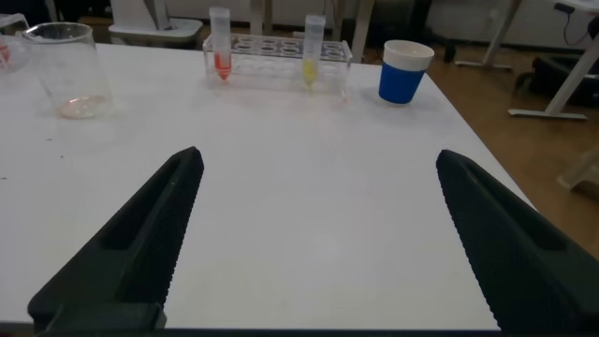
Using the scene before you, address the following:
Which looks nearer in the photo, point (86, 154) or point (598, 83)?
point (86, 154)

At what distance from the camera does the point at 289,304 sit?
253 mm

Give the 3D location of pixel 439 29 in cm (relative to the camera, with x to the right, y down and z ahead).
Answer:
(157.4, -157.0, 332.9)

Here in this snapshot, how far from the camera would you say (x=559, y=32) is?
3309 mm

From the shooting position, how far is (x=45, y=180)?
341 millimetres

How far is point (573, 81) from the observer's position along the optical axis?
1.949m

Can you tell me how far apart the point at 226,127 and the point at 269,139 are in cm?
7.0

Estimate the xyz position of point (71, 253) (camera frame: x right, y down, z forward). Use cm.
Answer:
(-20.4, 7.4, 27.3)

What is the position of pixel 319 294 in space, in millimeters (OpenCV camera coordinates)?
(20, 106, 262)

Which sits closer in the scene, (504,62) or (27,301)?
(27,301)

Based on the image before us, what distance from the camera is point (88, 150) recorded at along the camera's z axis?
1.267 feet

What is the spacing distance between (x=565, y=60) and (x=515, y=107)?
72.3 cm

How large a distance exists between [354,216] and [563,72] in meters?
2.861

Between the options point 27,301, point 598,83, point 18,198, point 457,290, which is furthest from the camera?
point 598,83

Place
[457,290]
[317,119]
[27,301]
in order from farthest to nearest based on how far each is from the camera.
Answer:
1. [317,119]
2. [457,290]
3. [27,301]

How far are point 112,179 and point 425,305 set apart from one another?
35.3cm

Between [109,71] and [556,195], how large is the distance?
6.403 ft

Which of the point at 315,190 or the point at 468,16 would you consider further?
the point at 468,16

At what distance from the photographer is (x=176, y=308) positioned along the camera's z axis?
243 mm

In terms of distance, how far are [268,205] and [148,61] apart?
1.547 feet

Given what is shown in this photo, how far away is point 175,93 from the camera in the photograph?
522mm

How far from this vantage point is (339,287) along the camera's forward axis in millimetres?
268

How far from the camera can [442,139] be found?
1.551ft
